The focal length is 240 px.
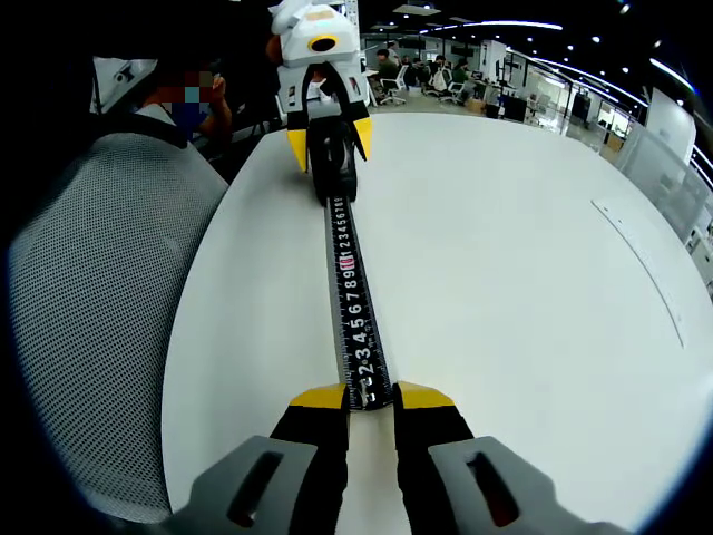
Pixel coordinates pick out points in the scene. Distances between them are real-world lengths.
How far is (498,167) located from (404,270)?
267 mm

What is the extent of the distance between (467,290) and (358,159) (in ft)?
0.82

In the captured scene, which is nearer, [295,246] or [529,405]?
[529,405]

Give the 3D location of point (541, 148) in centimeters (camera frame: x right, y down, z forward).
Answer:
(43.5, -31.0, 40.1)

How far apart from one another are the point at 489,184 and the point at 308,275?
25.2cm

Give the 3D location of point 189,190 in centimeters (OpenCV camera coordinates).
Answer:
(-24.7, -11.8, 24.8)

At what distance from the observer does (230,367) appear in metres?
0.14

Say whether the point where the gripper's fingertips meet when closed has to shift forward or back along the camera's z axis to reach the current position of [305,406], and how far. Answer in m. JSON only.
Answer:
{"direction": "back", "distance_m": 0.045}

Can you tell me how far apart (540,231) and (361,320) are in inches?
8.55

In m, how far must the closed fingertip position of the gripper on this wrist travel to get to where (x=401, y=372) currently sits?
0.02

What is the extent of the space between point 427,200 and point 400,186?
3.9 centimetres

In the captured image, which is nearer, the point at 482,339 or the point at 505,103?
the point at 482,339

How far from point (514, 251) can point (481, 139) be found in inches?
13.36

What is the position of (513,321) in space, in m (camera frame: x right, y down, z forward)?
(0.106, 0.034, 0.145)

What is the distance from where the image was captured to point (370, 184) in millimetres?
265

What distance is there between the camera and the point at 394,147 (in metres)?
0.34

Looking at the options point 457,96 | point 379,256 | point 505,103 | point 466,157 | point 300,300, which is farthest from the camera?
point 457,96

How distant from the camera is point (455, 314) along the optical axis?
153mm

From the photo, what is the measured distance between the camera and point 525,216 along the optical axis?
0.22 metres

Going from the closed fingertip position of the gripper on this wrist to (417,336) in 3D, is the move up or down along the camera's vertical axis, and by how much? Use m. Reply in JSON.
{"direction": "up", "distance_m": 0.022}

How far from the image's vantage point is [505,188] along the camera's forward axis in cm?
25.8

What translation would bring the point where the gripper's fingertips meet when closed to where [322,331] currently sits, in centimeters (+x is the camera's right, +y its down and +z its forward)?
(-3.3, -2.4, 2.6)

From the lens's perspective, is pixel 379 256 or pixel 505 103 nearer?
pixel 379 256

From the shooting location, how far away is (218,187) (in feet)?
0.99

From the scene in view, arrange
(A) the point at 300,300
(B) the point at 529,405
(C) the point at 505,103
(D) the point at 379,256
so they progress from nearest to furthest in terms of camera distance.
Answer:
(B) the point at 529,405 → (A) the point at 300,300 → (D) the point at 379,256 → (C) the point at 505,103

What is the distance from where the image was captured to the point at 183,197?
236 mm

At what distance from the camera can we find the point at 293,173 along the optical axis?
305mm
